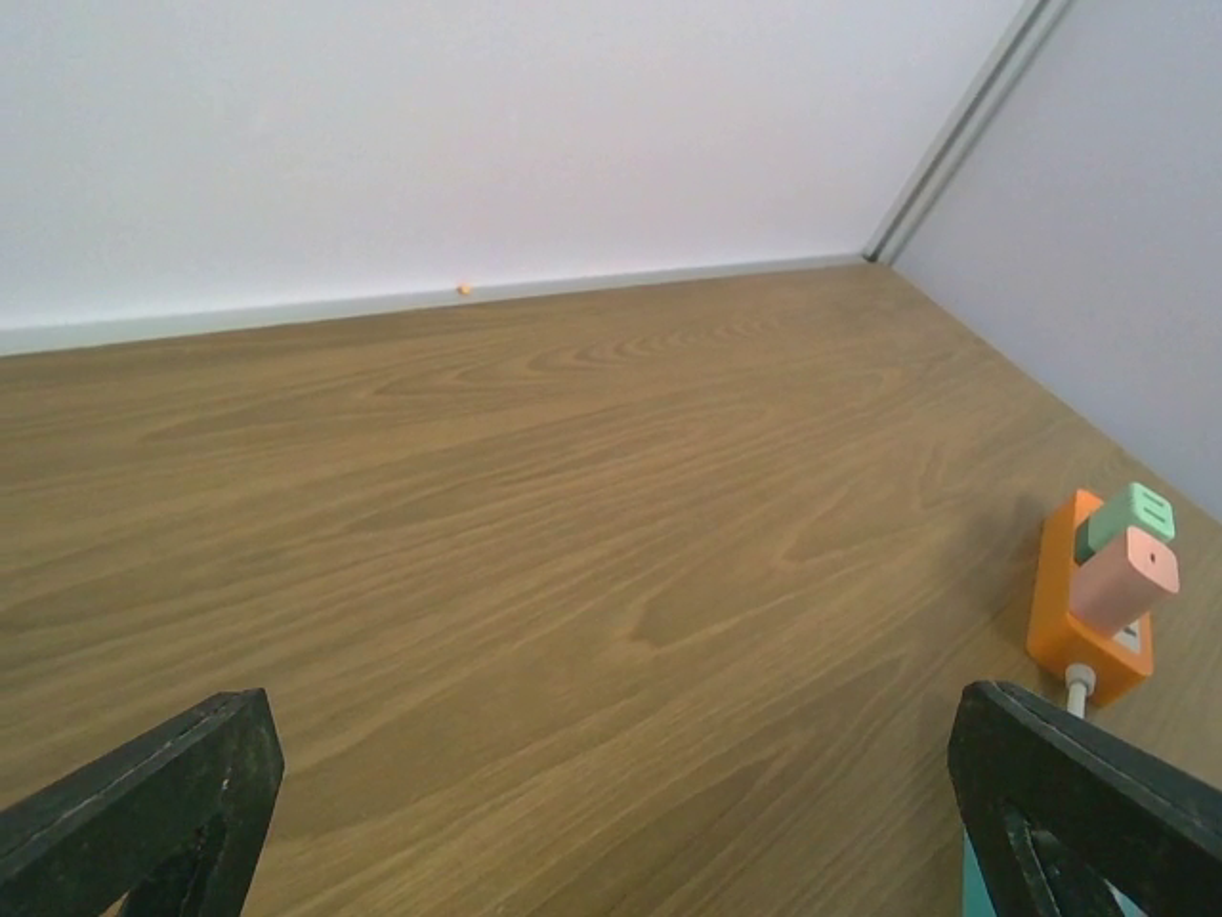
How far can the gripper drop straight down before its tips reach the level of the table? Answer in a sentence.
I'd estimate 16.1 cm.
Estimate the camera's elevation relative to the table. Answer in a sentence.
The camera is at 24.5 cm.
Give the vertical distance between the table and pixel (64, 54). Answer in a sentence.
Its height is 10.8 cm.
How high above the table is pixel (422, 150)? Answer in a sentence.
Its height is 7.7 cm.
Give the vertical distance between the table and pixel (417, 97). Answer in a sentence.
Its height is 10.4 cm.
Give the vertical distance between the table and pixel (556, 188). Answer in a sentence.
It's 5.5 cm up.
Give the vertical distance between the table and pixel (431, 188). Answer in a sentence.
Its height is 5.4 cm.
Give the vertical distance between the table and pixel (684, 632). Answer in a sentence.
It's 0.0 cm up.
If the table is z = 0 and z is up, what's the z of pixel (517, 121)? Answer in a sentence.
Its height is 9.6 cm.
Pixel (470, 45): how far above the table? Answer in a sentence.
Its height is 13.2 cm.
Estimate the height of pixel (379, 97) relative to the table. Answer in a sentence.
It's 10.3 cm up.
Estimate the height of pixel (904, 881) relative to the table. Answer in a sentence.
It's 0.0 cm up.
